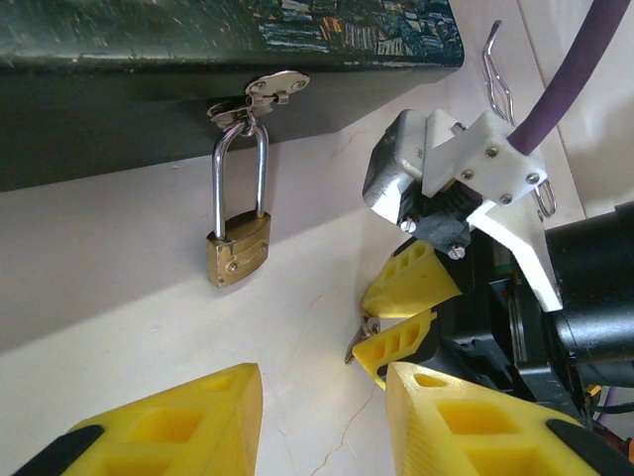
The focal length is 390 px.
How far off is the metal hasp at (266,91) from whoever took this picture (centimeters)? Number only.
11.5
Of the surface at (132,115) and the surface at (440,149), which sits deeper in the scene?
surface at (440,149)
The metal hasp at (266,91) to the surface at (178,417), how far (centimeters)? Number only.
8.9
